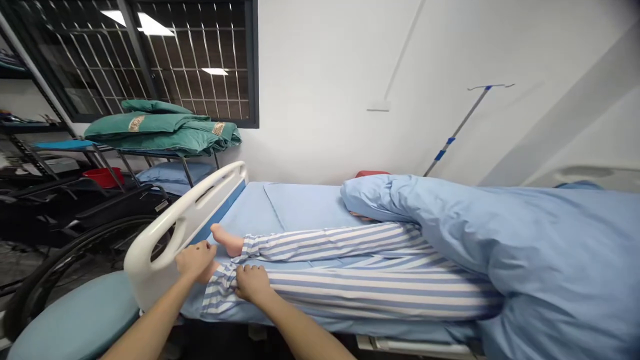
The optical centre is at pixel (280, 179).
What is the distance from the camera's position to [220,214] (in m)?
0.750

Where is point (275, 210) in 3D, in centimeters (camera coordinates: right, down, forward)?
(-2.7, 22.0, 83.2)

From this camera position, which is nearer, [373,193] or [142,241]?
[142,241]

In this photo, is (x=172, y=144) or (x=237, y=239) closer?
(x=237, y=239)

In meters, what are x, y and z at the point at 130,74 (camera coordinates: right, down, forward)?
(-1.290, -1.199, 1.337)

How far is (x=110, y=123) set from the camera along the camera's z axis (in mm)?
1032

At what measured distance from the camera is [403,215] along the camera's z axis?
62.5cm

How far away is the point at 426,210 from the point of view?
0.492 m

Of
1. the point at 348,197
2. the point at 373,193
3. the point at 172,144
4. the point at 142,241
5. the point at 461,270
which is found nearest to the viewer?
the point at 142,241

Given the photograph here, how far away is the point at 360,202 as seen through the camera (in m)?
0.734

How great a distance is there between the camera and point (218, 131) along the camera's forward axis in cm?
112.8

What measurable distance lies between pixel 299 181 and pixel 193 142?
1.112m

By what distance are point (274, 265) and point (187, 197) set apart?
413mm

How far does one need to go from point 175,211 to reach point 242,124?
1.174 meters

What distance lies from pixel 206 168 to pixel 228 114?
0.722 metres

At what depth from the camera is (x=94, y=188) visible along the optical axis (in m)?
1.153

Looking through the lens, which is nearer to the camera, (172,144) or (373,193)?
(373,193)

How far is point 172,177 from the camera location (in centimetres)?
135.0

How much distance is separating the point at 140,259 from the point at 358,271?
0.574 m

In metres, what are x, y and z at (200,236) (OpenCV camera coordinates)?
(-0.305, 0.286, 0.592)

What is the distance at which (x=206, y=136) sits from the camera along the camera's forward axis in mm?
1062

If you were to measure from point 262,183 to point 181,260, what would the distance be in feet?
2.673

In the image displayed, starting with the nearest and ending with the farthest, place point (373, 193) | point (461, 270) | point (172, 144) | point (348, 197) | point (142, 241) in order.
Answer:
point (142, 241)
point (461, 270)
point (373, 193)
point (348, 197)
point (172, 144)
